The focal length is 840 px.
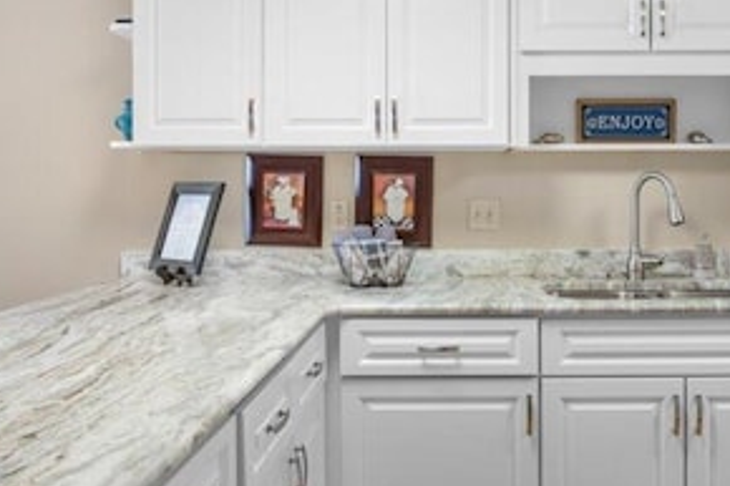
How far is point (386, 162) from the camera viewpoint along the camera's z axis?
10.2ft

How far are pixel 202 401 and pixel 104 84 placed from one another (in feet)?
7.13

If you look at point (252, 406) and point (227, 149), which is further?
point (227, 149)

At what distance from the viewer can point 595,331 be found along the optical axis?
2473 millimetres

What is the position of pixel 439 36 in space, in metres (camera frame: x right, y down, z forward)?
(0.25, -0.69, 2.75)

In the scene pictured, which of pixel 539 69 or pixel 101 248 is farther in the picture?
pixel 101 248

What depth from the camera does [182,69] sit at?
2.86m

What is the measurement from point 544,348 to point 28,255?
78.0 inches

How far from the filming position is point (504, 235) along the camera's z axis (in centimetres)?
311

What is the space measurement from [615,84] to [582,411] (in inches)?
49.1

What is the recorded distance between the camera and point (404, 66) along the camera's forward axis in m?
2.77

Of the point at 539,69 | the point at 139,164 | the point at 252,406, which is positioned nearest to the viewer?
the point at 252,406

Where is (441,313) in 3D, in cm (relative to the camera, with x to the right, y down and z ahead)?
(23, 21, 250)

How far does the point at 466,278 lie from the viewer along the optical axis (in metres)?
3.09

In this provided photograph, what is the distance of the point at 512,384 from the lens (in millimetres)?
2497

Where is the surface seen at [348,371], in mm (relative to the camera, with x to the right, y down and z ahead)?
(-42, 382, 2537)

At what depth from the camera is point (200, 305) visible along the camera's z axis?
2.40m

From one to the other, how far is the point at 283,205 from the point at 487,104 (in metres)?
0.89

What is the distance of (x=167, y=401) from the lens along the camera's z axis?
135 cm

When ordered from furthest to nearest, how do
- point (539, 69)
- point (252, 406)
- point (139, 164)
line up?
point (139, 164) > point (539, 69) > point (252, 406)

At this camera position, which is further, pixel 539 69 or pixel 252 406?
pixel 539 69

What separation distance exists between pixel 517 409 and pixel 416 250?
2.70 ft

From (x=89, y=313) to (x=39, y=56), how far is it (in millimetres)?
1407
